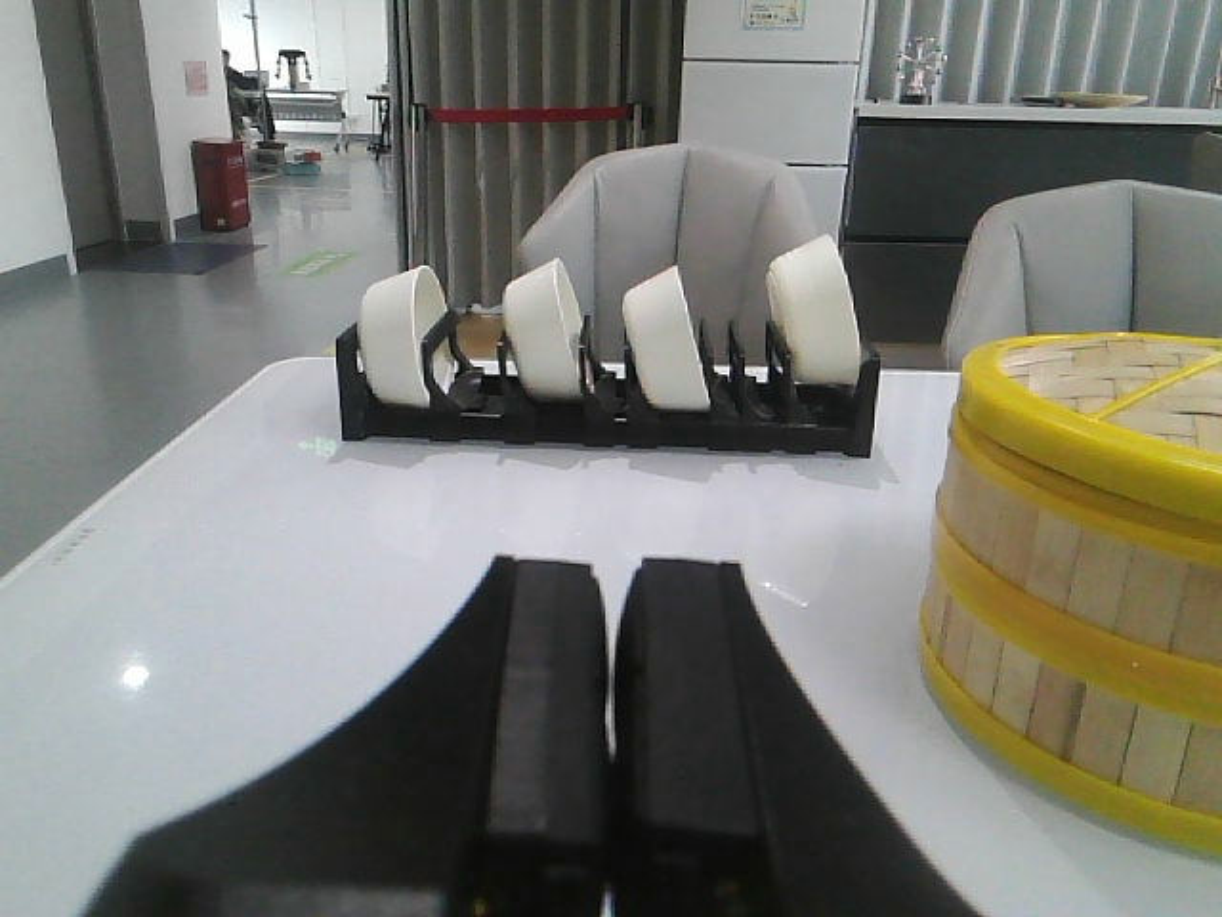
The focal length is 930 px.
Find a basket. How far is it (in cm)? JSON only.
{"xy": [1072, 610], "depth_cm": 35.2}
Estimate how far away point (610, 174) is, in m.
1.513
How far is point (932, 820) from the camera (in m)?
0.361
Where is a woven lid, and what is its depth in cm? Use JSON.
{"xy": [1117, 411], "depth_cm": 35.3}
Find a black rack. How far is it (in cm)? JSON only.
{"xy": [774, 411], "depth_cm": 72.4}
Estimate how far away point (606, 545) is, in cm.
56.6
